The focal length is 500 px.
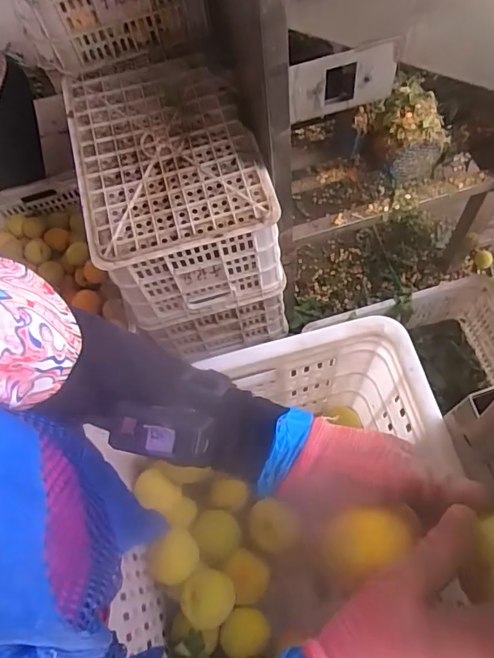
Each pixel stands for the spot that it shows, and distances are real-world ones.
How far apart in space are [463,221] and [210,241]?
2.923 ft

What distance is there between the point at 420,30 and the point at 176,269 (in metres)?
0.571

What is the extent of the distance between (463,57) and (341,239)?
2.604ft

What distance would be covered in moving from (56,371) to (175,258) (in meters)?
0.586

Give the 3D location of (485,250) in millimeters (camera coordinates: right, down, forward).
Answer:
(770, -252, 1565)

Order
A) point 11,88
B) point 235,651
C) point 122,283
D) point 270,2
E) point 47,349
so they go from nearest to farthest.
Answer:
1. point 47,349
2. point 235,651
3. point 270,2
4. point 122,283
5. point 11,88

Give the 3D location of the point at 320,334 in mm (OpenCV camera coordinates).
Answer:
(73, 5, 486)

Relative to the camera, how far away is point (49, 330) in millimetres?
329

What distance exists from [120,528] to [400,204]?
1.036 metres

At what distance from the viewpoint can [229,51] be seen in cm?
99.5

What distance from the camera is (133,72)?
3.422 feet

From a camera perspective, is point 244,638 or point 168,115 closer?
point 244,638

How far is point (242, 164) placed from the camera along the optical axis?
0.928 meters

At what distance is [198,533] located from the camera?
24.55 inches

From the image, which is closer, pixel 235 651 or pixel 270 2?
pixel 235 651

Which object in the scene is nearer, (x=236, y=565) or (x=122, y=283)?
(x=236, y=565)

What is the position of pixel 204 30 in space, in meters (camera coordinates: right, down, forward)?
(-0.085, -0.601, 0.997)

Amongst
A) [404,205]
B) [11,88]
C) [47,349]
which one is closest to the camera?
[47,349]

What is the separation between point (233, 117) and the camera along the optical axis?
98.7 cm

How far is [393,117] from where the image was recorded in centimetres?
104.4

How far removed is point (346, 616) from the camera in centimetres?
28.3

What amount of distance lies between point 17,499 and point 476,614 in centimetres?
24.7

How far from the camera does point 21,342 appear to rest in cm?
30.3
